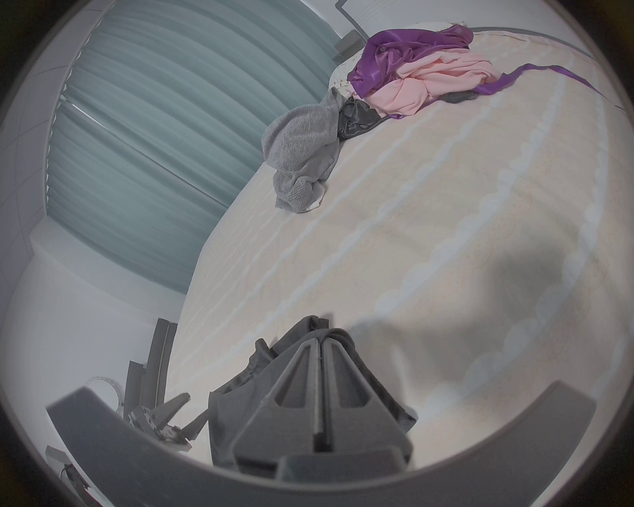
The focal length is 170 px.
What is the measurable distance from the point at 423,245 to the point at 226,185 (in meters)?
1.593

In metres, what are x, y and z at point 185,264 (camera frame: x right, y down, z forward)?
(-1.574, 0.127, 1.753)

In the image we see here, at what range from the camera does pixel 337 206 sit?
223 millimetres

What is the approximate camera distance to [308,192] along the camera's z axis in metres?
0.248

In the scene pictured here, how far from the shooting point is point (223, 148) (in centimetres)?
112.6

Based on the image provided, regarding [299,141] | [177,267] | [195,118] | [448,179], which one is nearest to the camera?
[448,179]

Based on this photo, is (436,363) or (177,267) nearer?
(436,363)

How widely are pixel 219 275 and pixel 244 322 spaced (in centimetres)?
30.1

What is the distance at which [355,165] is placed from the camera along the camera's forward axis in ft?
0.793

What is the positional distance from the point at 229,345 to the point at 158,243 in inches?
79.53

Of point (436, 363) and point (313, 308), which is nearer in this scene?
point (436, 363)

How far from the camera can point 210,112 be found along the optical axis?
2.991 ft

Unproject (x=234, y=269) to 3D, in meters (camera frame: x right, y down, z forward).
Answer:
(-0.205, 0.040, 0.403)

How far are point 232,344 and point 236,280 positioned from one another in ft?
0.490

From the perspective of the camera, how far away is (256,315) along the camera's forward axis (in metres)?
0.241

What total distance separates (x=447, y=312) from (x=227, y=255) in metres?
0.574

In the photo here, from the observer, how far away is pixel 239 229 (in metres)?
0.568

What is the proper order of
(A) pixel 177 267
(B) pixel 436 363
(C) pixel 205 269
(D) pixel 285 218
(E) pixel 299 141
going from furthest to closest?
(A) pixel 177 267, (C) pixel 205 269, (D) pixel 285 218, (E) pixel 299 141, (B) pixel 436 363

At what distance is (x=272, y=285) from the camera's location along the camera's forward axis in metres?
0.247

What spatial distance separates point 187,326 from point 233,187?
1193mm

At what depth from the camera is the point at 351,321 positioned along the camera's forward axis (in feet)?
0.454

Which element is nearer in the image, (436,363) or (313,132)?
(436,363)

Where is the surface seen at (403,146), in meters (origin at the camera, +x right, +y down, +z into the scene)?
(0.114, -0.140, 0.187)
